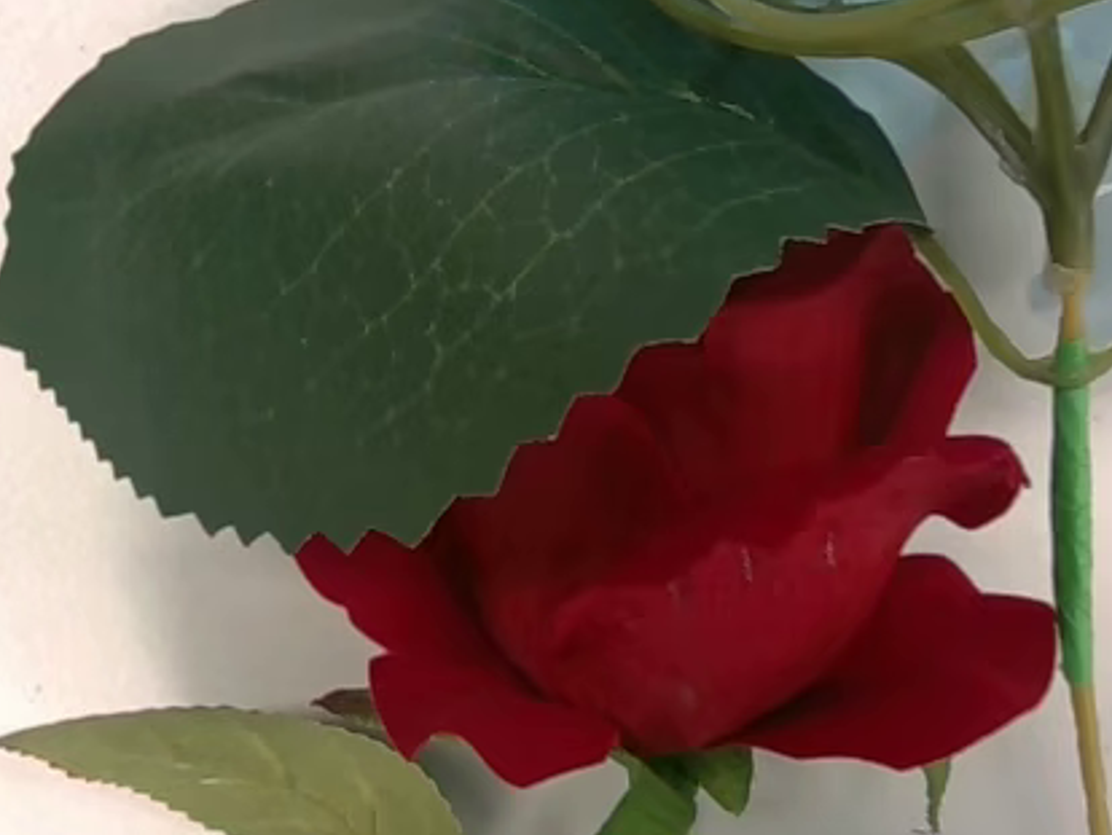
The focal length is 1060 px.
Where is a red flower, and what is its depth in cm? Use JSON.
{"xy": [748, 527], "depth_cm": 9.9}
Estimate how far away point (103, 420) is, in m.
0.108
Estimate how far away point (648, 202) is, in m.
0.083
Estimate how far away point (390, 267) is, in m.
0.087
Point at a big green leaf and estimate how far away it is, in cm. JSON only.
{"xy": [385, 221], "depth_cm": 8.9}
